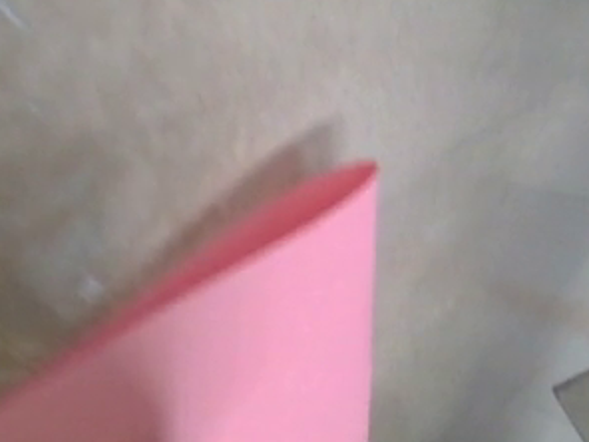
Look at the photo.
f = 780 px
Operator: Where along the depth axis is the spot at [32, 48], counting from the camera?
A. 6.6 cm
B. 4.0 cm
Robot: A
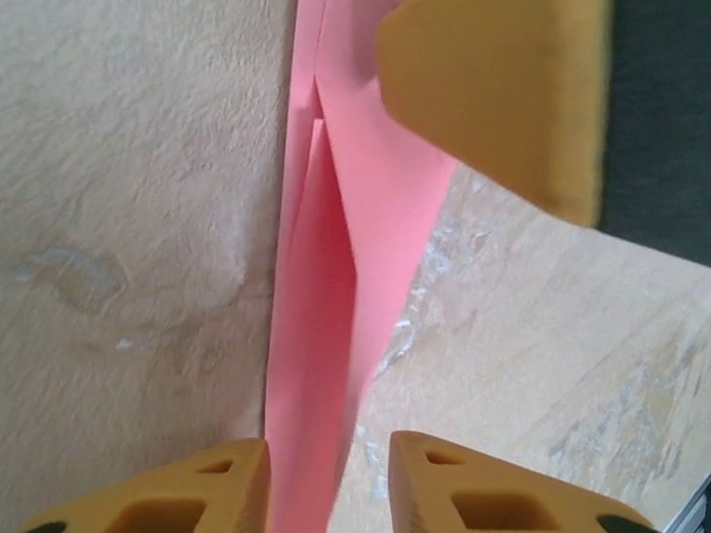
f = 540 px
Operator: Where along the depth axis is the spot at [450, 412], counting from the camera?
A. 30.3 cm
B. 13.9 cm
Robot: B
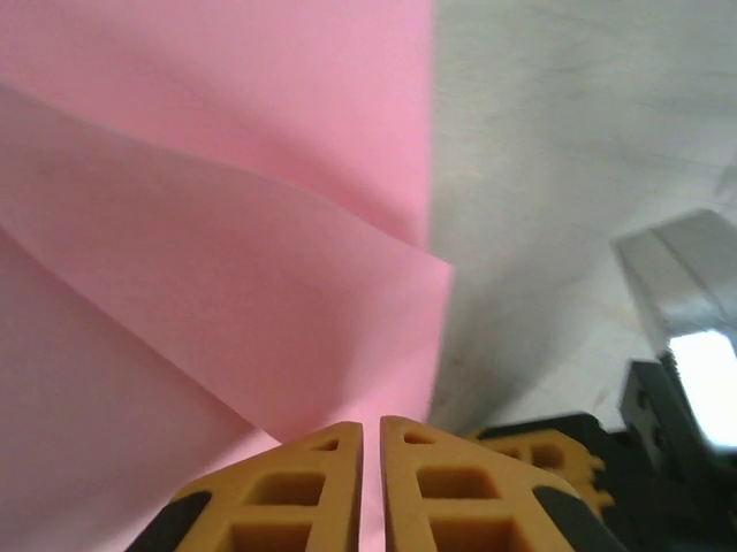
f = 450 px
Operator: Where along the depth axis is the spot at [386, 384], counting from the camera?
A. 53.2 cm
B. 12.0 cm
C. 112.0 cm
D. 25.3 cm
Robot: B
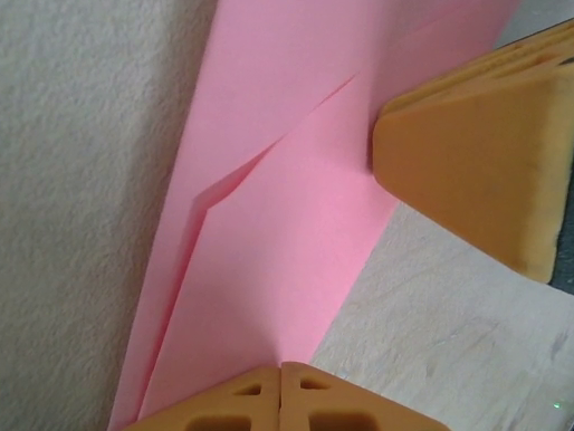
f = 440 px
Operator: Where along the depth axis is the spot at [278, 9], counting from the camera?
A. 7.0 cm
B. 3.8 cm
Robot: A
